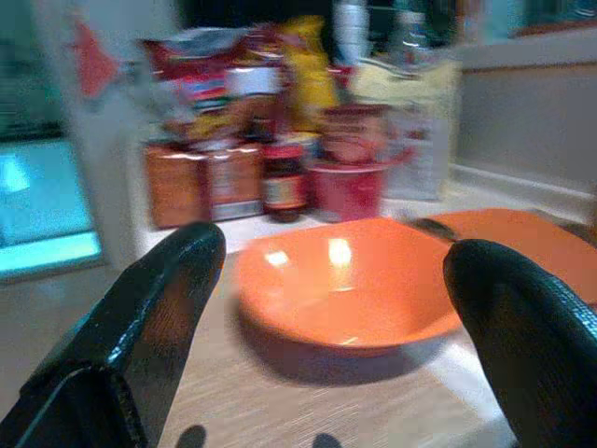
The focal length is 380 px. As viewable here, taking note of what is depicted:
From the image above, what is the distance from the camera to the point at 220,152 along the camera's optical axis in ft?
1.741

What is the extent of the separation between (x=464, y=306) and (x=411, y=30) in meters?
0.652

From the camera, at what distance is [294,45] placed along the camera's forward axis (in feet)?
1.794

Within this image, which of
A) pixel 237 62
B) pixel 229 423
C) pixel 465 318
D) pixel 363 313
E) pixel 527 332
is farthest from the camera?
pixel 237 62

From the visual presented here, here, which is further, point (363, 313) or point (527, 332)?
point (363, 313)

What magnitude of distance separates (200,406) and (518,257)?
0.751ft

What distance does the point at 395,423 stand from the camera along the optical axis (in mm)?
227

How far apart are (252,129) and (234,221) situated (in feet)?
0.455

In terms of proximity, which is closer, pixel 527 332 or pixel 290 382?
pixel 527 332

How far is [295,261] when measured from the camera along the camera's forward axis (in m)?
0.350

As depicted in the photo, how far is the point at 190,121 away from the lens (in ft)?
1.681

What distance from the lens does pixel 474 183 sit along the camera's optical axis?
25.55 inches

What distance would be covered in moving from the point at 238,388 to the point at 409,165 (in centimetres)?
45.0

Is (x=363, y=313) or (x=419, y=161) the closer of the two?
(x=363, y=313)

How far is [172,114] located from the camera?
51.5cm

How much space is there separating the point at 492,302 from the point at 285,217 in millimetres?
475

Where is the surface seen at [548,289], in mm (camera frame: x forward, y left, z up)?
(70, -47, -12)

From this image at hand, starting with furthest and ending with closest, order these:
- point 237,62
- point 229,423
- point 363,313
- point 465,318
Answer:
point 237,62
point 363,313
point 229,423
point 465,318

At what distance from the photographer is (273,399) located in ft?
0.812

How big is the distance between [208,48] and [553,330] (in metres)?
0.561

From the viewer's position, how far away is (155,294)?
67mm

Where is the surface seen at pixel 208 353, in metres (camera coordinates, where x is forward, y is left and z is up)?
(0.293, 0.072, -0.102)

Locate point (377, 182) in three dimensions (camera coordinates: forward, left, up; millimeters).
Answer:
(517, -104, 56)
